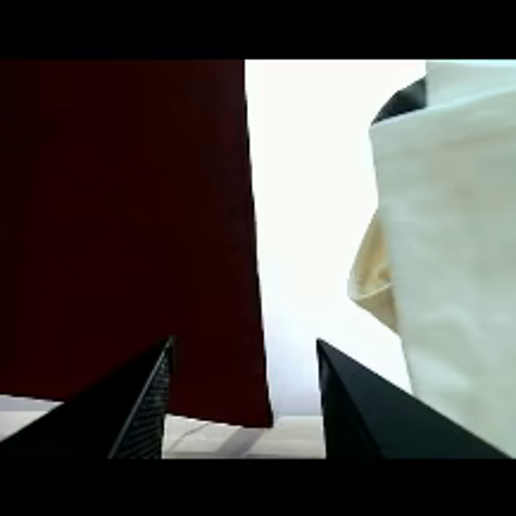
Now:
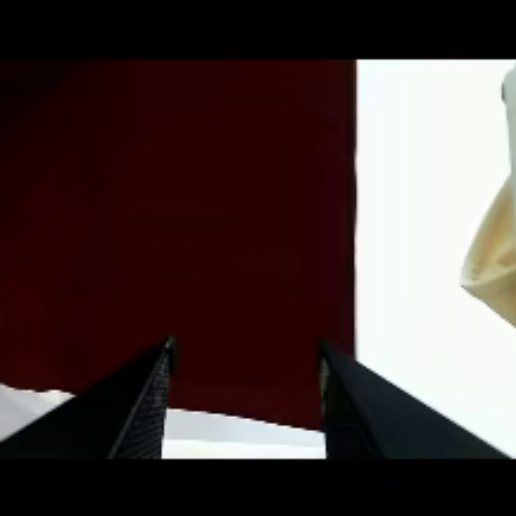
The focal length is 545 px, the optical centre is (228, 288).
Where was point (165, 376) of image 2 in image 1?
on the gripper
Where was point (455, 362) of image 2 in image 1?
hidden
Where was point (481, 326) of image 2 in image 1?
[366, 329]
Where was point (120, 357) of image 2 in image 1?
[40, 364]
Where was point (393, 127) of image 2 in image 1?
[293, 151]
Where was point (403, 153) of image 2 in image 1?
[301, 175]
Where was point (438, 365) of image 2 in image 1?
hidden
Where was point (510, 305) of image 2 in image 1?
[387, 315]
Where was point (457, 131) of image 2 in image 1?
[347, 159]
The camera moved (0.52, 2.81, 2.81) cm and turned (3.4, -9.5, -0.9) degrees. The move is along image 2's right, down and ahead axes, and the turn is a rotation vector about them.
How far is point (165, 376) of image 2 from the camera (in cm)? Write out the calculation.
In image 1: it moves with the camera, so can't triangulate
Estimated depth ≈ 15.5 cm
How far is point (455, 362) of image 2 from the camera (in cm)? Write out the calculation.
In image 1: hidden, so can't triangulate
Estimated depth ≈ 31.8 cm
